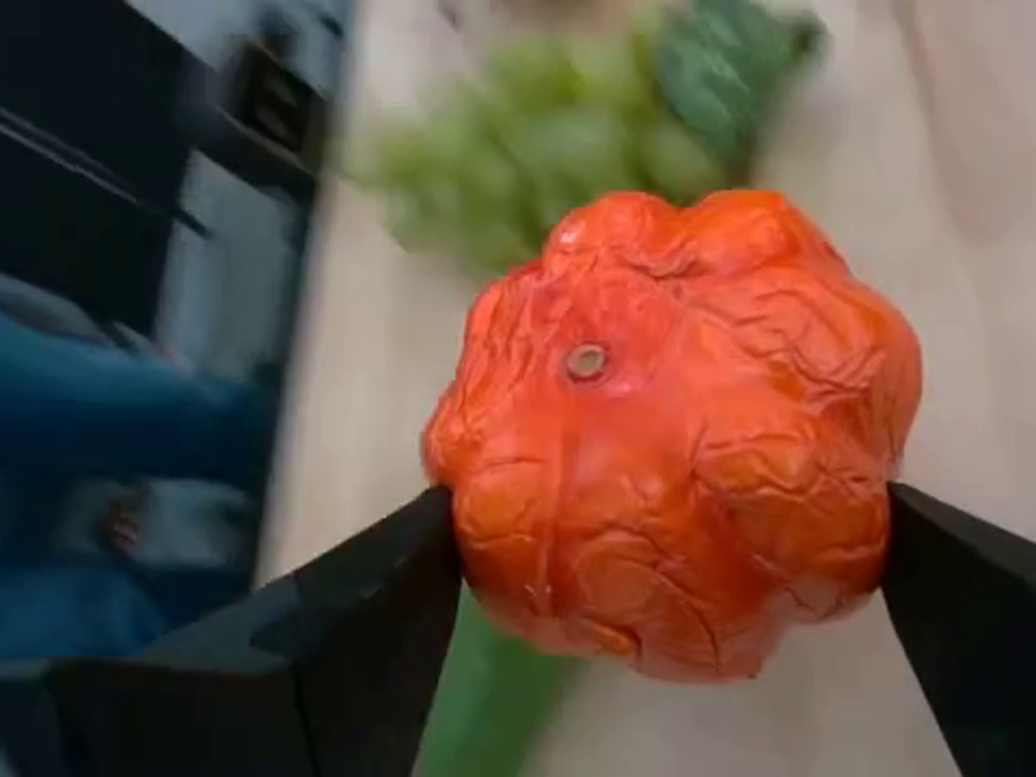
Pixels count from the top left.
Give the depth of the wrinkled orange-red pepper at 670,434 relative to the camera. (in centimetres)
9.1 cm
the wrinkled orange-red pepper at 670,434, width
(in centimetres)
6.7 cm
